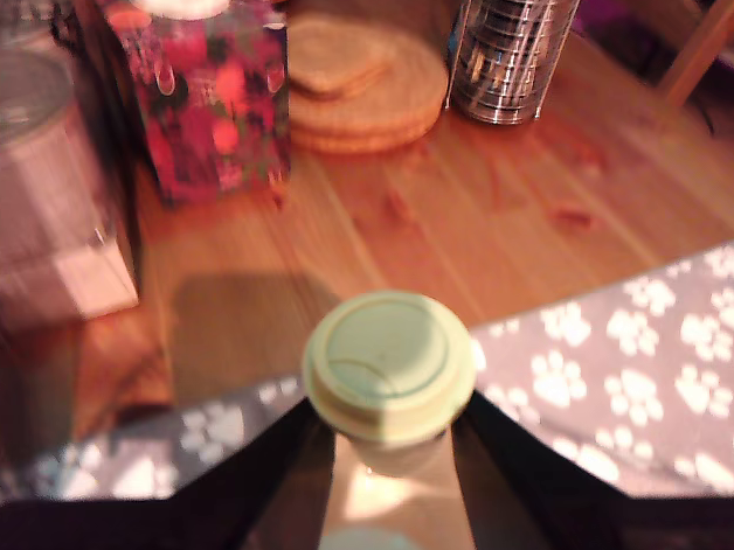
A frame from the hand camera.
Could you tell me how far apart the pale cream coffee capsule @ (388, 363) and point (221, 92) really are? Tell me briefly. It's about 0.277 metres.
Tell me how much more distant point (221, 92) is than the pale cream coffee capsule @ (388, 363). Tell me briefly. By about 0.226 metres.
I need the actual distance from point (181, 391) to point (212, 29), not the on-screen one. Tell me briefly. About 0.206 metres apart.
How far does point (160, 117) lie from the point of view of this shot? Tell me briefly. Looks like 0.322 metres.
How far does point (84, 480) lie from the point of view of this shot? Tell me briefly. The depth is 0.248 metres.
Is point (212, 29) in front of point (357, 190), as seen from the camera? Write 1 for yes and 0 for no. 1
